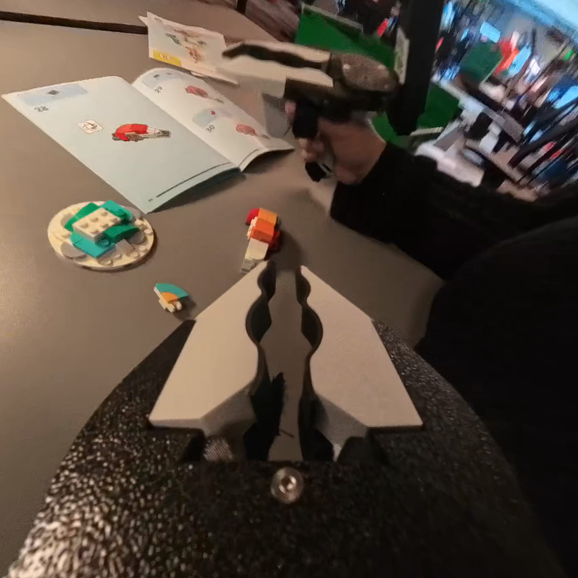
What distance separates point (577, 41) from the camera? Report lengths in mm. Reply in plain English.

Measured from the camera, point (577, 41) is 3702 mm away.

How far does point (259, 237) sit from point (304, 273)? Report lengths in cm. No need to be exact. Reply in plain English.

Point (259, 237) lies at a distance from point (304, 273) of about 12 cm.

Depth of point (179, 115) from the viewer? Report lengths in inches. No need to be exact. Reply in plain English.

Point (179, 115) appears at a camera distance of 12 in.

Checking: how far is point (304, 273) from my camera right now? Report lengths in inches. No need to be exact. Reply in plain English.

Relative to the camera, point (304, 273) sits at a depth of 5 in.

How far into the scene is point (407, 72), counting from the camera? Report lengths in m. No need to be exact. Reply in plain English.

The camera is separated from point (407, 72) by 0.24 m.

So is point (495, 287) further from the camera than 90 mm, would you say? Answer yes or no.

yes

